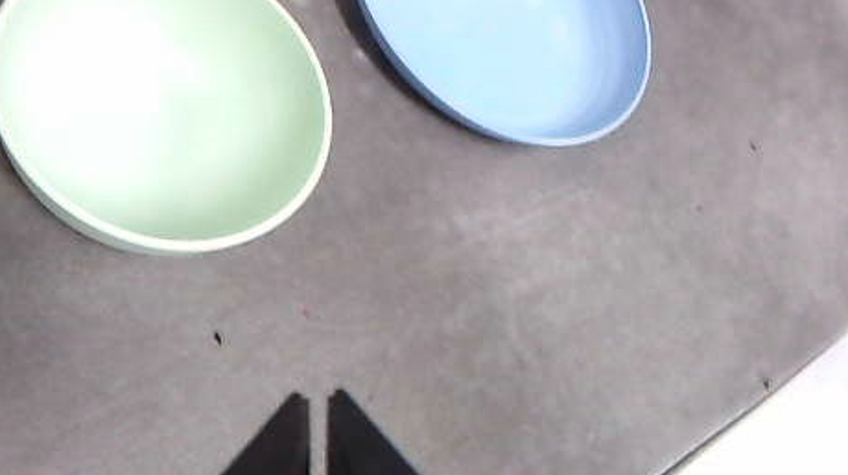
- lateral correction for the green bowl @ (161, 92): left
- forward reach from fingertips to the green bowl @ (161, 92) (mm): 267
